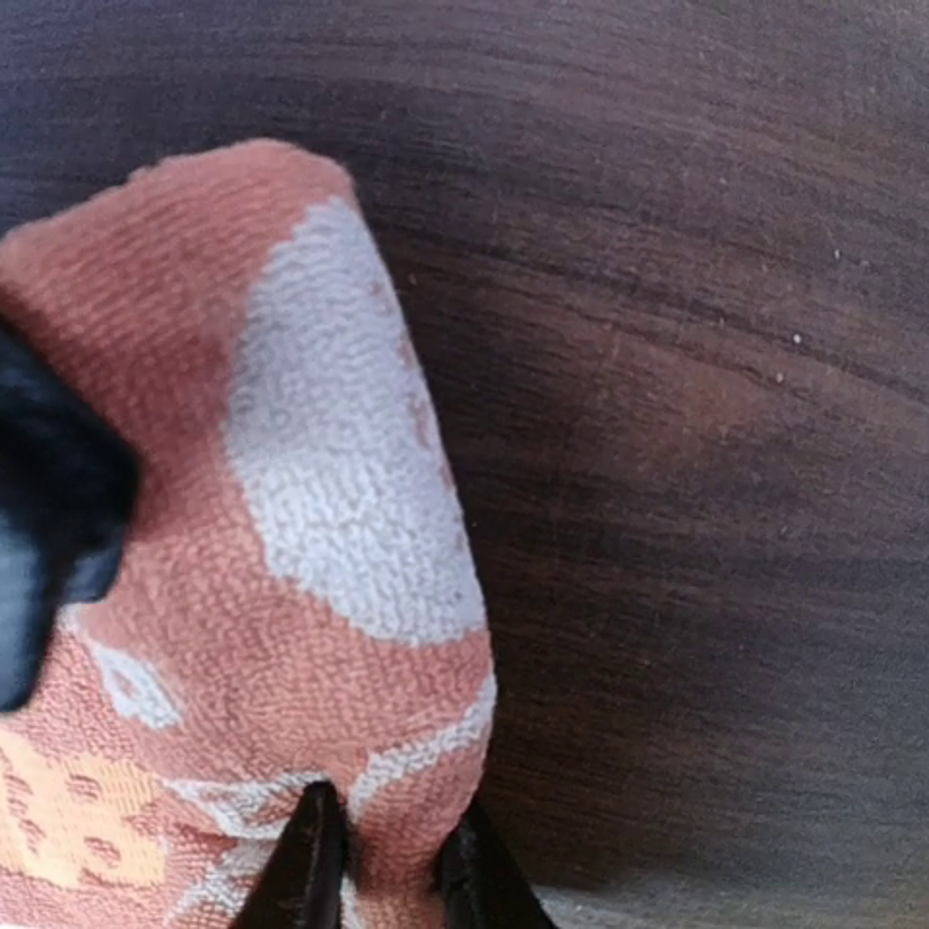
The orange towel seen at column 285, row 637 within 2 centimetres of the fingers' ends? No
